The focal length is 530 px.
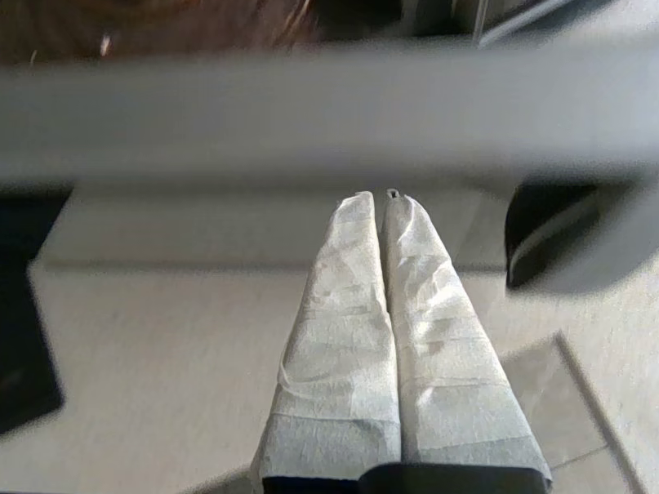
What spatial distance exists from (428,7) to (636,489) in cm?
37.8

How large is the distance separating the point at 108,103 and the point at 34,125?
0.024 metres

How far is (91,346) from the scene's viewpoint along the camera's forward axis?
17.51 inches

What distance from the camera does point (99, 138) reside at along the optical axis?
0.486 ft

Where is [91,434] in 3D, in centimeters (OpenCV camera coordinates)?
(-19.7, 15.5, 43.2)

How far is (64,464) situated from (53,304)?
134mm

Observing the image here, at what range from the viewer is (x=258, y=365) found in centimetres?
42.0

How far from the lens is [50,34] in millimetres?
441

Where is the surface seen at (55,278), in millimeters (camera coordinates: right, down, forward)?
(-241, 27, 459)

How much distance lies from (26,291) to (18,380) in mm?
77

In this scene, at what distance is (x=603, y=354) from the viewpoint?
0.383 m

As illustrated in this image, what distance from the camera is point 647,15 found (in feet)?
1.370

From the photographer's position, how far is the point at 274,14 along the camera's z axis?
16.51 inches

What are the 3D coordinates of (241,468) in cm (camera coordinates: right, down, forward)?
(-6.9, 17.2, 40.9)

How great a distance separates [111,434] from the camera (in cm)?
42.9

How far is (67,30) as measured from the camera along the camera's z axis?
0.440 metres

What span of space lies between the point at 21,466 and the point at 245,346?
21.8 centimetres
